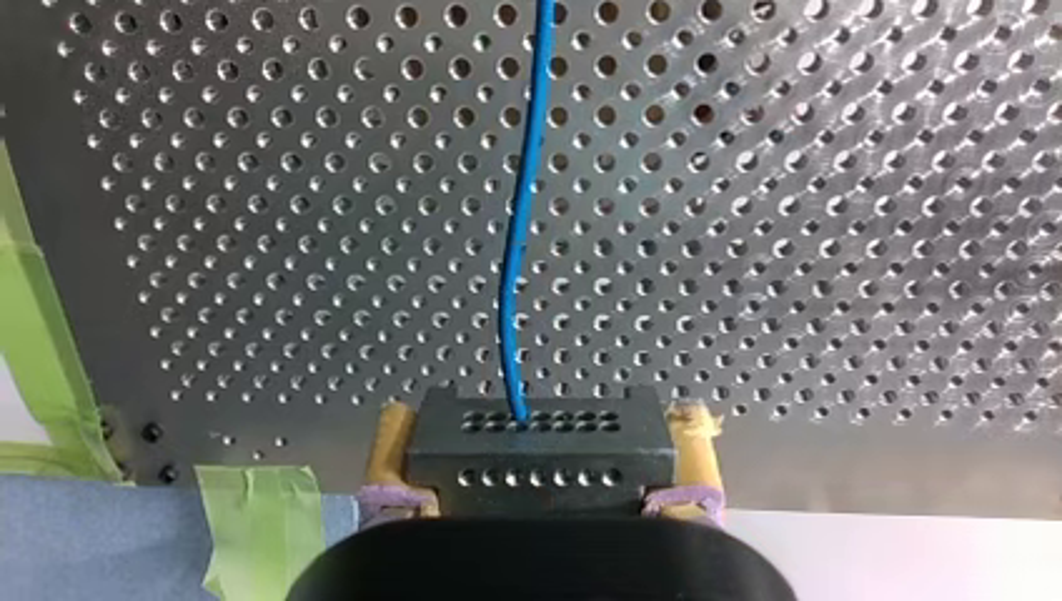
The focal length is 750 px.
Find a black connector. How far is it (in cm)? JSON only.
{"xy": [539, 449], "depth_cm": 12.0}
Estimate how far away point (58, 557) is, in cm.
48.9
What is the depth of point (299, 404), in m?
0.406
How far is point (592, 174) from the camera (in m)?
0.328
